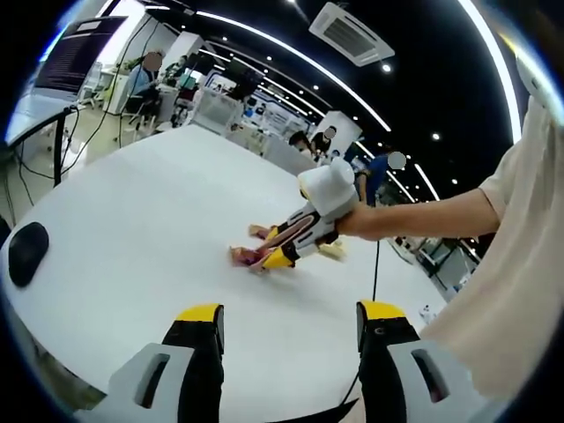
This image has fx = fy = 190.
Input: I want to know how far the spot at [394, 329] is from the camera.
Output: I'd say 0.07 m.
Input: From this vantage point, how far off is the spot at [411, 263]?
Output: The camera is 1.34 m from the spot at [411, 263].
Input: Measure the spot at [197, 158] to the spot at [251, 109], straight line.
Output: I get 5.79 m.
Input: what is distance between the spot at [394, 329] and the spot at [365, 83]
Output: Looks like 4.33 m.
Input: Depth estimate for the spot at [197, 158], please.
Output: About 0.58 m from the camera.
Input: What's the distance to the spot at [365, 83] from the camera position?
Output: It's 2.91 m away.
